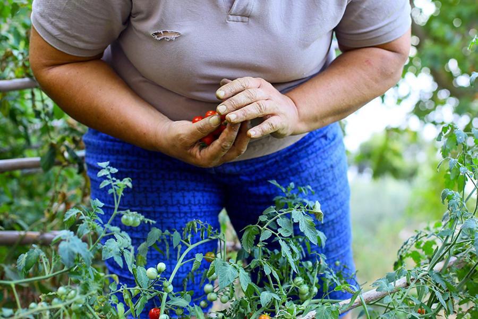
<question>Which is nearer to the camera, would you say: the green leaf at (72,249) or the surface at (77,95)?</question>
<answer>green leaf at (72,249)</answer>
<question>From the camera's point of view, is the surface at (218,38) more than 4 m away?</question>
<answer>no</answer>
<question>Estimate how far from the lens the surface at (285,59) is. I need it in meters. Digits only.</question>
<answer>1.70</answer>
